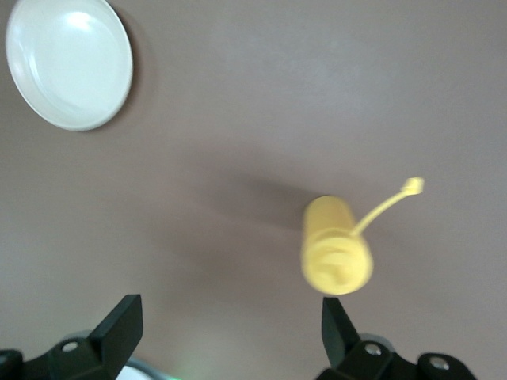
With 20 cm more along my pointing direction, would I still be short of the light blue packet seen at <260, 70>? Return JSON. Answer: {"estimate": null}
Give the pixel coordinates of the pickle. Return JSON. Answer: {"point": null}
